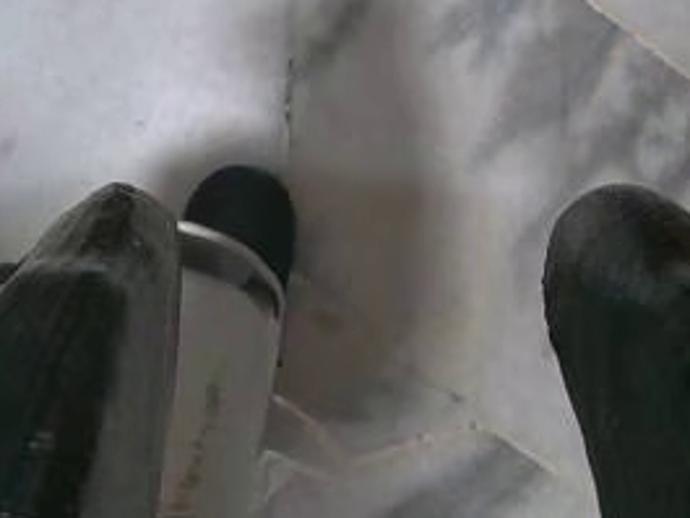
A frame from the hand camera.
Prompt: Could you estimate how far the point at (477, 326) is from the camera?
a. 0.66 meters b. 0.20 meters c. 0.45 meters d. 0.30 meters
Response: a.

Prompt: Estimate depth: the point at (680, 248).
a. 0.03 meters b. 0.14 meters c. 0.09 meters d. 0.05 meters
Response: c.

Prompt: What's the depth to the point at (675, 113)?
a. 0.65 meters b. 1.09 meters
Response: a.

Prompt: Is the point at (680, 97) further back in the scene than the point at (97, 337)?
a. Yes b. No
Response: a.

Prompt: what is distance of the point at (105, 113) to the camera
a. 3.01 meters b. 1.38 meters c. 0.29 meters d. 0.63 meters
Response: d.

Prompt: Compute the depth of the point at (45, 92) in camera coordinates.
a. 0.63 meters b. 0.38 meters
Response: a.

